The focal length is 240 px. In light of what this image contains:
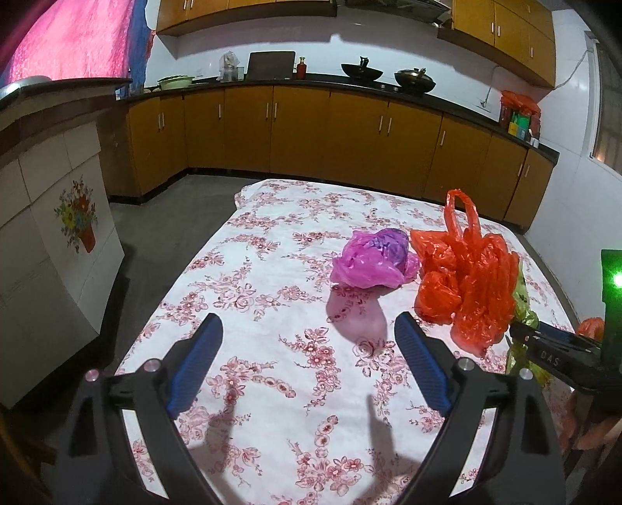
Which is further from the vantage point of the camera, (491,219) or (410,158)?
(491,219)

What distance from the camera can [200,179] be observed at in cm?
171.4

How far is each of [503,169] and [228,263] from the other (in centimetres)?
194.2

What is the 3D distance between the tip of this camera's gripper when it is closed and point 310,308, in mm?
81

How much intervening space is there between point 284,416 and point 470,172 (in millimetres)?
1830

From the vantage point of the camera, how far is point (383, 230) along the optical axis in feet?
0.799

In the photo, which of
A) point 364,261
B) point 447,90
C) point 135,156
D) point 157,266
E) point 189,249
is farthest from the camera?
point 447,90

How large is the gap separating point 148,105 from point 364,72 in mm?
1481

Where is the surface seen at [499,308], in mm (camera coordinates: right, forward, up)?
(181, 171, -52)

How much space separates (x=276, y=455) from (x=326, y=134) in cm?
161.3

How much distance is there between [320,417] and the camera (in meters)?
0.133

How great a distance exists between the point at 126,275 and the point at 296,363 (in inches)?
42.65

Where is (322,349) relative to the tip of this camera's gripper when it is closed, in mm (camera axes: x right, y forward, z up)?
(10, 47, -40)

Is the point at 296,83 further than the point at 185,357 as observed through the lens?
Yes

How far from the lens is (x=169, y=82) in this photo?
4.661 feet

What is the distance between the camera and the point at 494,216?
1.499 m

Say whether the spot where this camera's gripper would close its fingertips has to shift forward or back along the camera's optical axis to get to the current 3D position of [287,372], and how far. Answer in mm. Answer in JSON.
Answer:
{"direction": "forward", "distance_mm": 29}

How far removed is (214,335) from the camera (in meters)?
0.099

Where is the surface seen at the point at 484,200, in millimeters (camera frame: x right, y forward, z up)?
(1343, 1449, 417)

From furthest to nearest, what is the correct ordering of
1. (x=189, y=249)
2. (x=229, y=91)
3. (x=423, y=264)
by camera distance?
(x=229, y=91)
(x=189, y=249)
(x=423, y=264)

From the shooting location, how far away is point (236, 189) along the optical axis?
62.09 inches

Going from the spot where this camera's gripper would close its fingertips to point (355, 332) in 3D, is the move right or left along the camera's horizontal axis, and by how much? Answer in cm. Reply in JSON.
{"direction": "right", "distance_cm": 3.9}

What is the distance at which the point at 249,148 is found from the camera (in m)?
1.563

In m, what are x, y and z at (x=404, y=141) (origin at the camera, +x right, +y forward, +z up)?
(0.621, 1.357, 0.743)

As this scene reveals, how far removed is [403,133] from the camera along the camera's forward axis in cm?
132.6

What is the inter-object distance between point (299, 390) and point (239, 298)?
0.101 meters

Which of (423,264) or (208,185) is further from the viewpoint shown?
(208,185)
